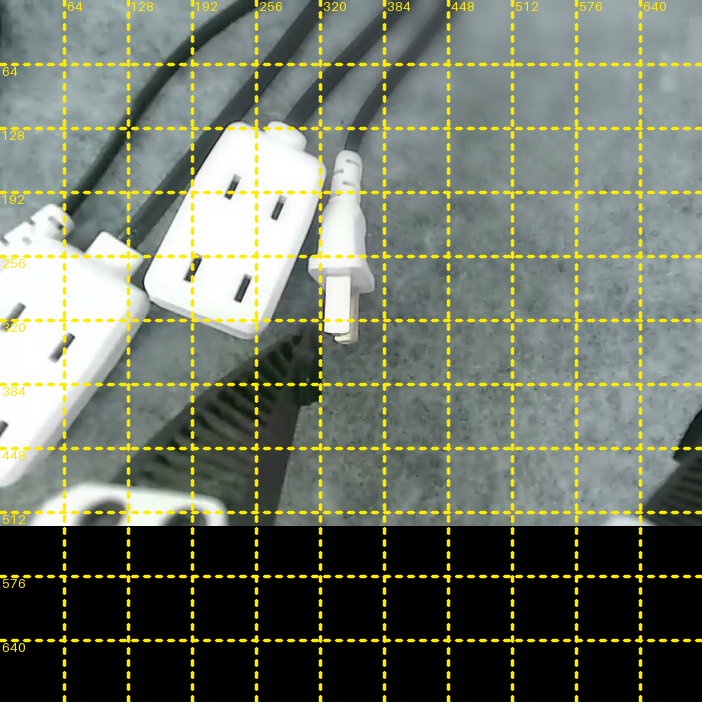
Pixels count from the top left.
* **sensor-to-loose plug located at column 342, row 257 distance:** 123mm
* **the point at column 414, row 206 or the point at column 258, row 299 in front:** the point at column 258, row 299
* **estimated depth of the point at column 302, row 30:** 146mm
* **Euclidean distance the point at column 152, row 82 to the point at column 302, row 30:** 46mm
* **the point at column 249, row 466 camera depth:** 85mm
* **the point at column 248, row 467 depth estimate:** 85mm
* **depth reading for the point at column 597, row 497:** 150mm
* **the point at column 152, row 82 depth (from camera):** 134mm
